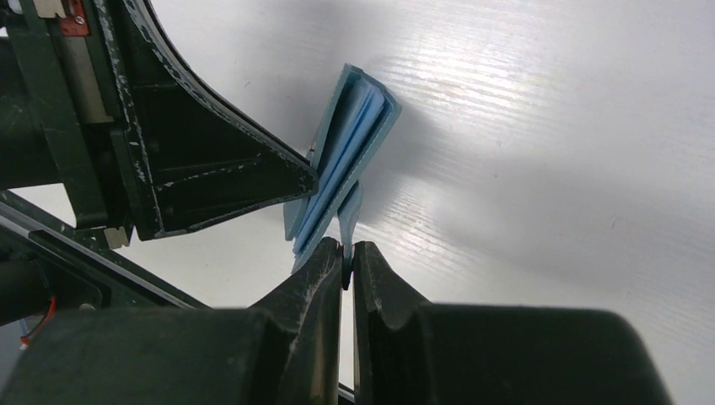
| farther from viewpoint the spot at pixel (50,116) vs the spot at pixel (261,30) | The spot at pixel (261,30) |
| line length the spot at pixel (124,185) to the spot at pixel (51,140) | 0.028 metres |
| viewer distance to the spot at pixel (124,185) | 0.142 metres |
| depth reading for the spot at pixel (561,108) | 0.200 metres |
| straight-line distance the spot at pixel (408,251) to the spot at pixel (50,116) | 0.197 metres |
